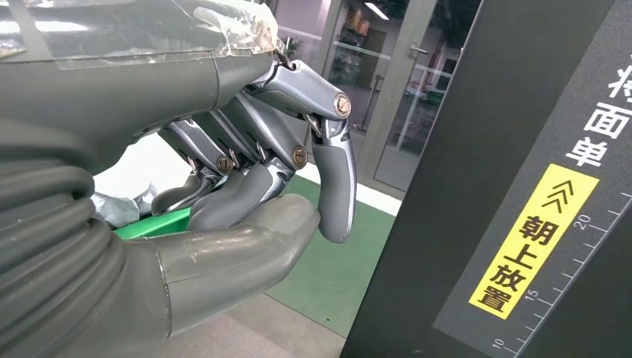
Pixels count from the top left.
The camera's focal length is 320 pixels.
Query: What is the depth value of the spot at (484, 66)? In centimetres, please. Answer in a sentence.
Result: It's roughly 15.4 cm from the lens.
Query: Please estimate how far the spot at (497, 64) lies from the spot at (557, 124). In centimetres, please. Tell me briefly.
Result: About 4.0 cm.
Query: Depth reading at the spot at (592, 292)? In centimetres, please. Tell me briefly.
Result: Roughly 16.2 cm.
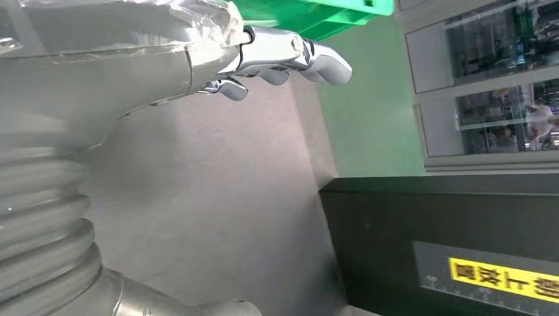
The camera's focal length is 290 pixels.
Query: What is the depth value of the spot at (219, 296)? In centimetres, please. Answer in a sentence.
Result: It's roughly 21.3 cm from the lens.
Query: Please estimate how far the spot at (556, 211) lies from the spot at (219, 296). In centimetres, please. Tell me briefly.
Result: About 23.1 cm.
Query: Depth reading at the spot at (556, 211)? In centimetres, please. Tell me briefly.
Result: Roughly 17.5 cm.
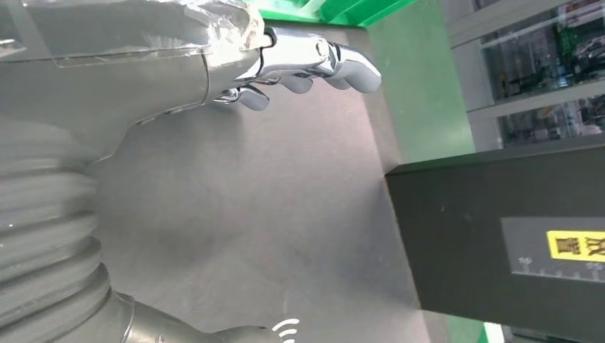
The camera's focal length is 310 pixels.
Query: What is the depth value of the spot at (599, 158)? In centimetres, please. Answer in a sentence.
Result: It's roughly 19.0 cm from the lens.
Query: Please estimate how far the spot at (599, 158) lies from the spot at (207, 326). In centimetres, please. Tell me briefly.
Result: About 25.2 cm.
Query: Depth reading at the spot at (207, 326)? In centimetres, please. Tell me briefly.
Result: Roughly 15.7 cm.
